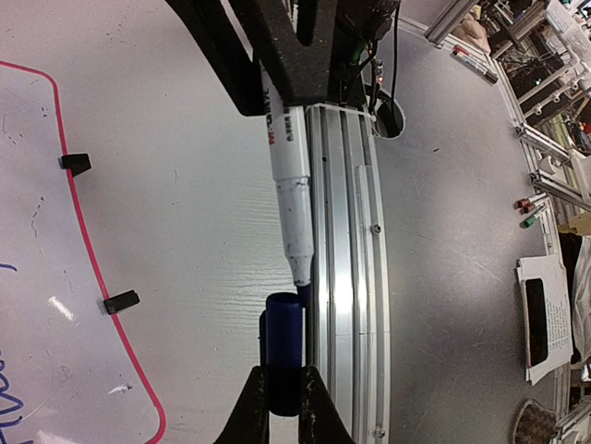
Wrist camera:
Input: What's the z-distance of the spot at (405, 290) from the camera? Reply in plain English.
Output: In camera coordinates, the spot at (405, 290) has a depth of 35.6 cm.
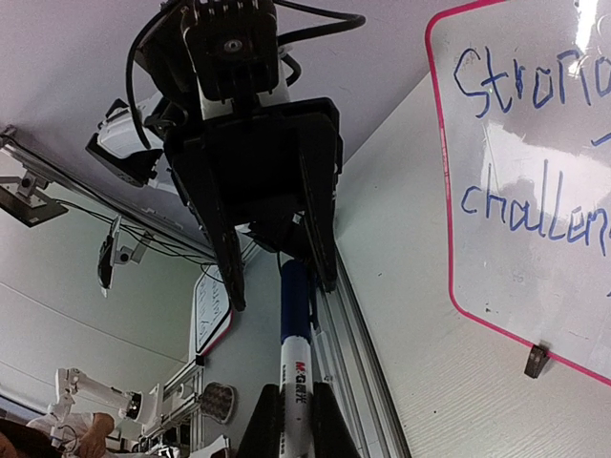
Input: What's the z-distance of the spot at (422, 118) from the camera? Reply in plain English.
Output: In camera coordinates, the spot at (422, 118) has a depth of 58.7 cm.
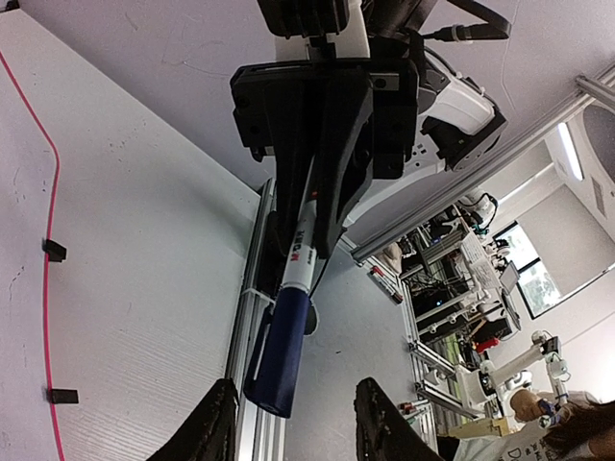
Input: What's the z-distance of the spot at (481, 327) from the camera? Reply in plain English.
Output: In camera coordinates, the spot at (481, 327) has a depth of 364.1 cm.
